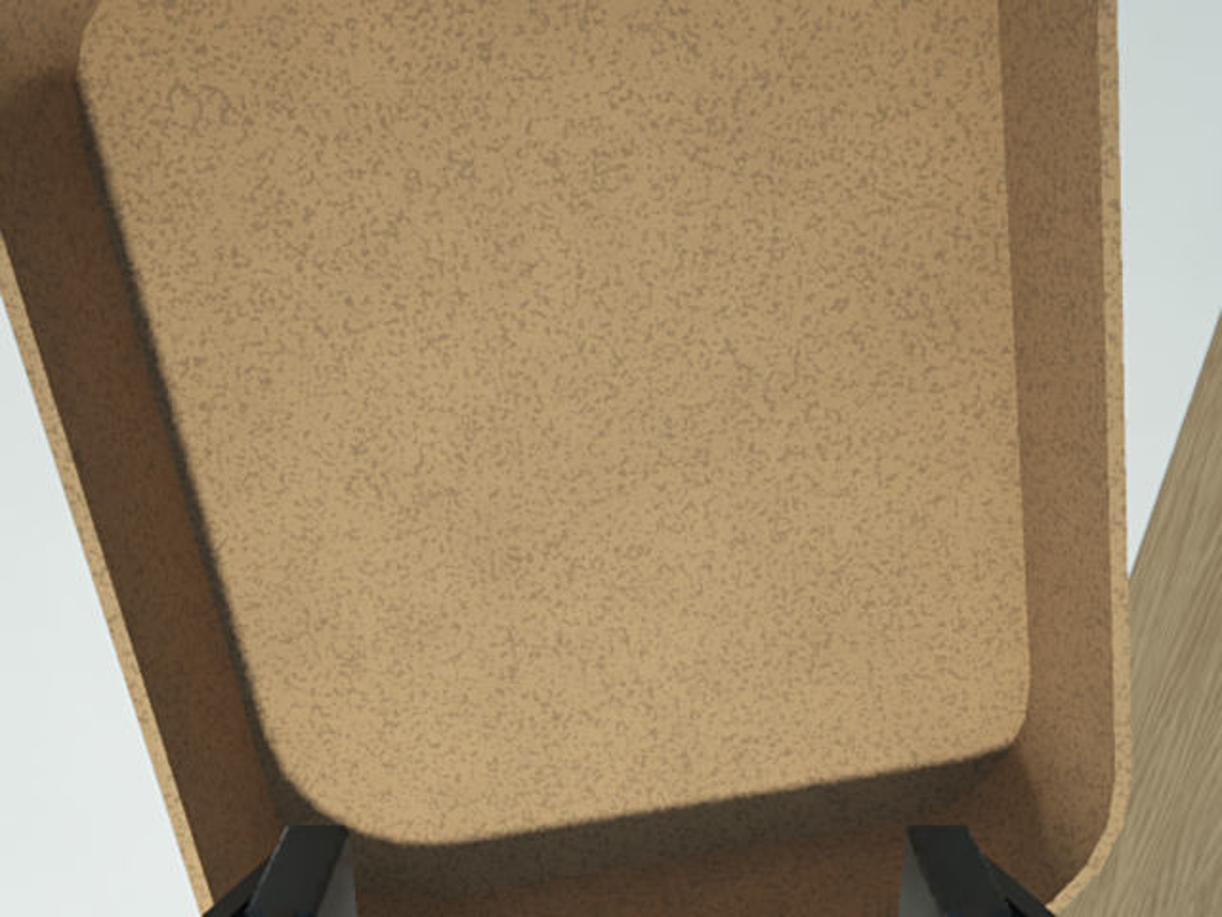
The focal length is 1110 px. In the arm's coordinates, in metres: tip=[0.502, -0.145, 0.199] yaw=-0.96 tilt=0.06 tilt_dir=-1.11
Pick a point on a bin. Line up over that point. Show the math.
Bin: pixel (592, 432)
Where the gripper would land: (584, 430)
Error right in the image ~ 0.002 m
Error up in the image ~ 0.000 m
Image right, in the arm's axes = (cos(yaw), sin(yaw)) = (cos(-0.96), sin(-0.96)) = (0.574, -0.819)
Image up, in the arm's axes = (-sin(yaw), cos(yaw)) = (0.819, 0.574)
Move = error right * image right + error up * image up = 0.002 * (0.574, -0.819) + 0.000 * (0.819, 0.574) = (0.001, -0.002) m
Target = tip + move = (0.502, -0.145) + (0.001, -0.002) = (0.503, -0.147) m
Length of the move = sqrt(0.001**2 + (-0.002)**2) = 0.002 m
Already lined up (within 0.02 m)? 0.002 < 0.02, so yes
